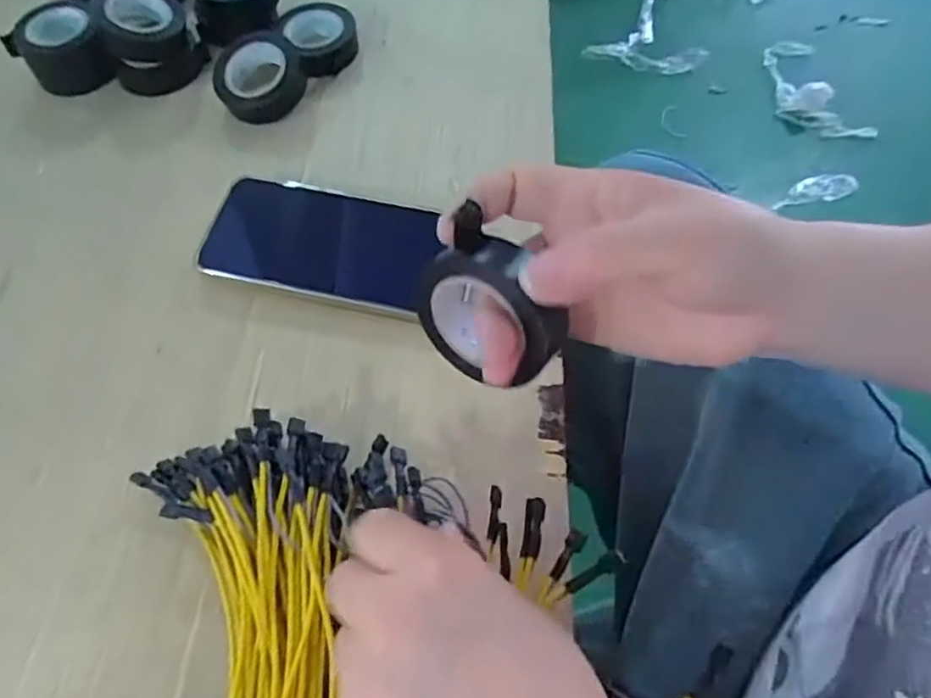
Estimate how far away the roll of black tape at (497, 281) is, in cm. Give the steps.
Edges: (436, 256), (549, 363)
Real size ≈ 6.3 cm
Size in the image = √((549 - 436)² + (363 - 256)²) = 156 px
Focal length ≈ 660 px
Depth = focal length × real size / size in the image = 660 × 6.3 / 156 = 26.7 cm
